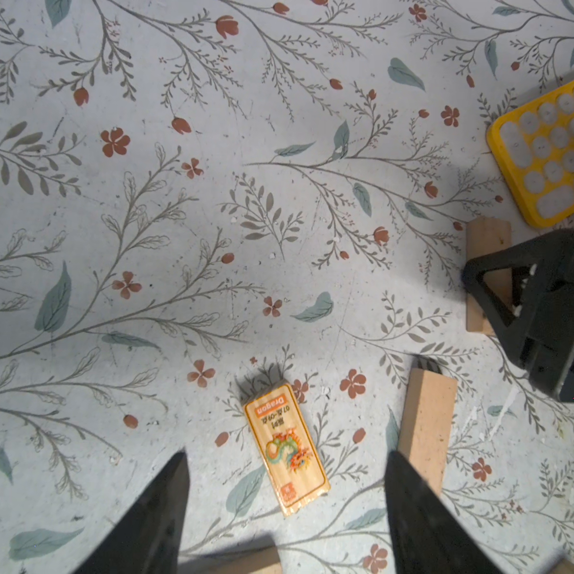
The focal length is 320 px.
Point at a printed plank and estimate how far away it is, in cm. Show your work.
Pixel: (276, 427)
Endpoints: (262, 458), (312, 440)
Size in the image = √((312 − 262)² + (458 − 440)²) = 53 px
Actual size ≈ 2.9 cm
Depth = focal length × actual size / size in the image = 320 × 2.9 / 53 = 17.5 cm
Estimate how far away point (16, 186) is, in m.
0.175
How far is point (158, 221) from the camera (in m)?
0.189
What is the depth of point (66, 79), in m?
0.188
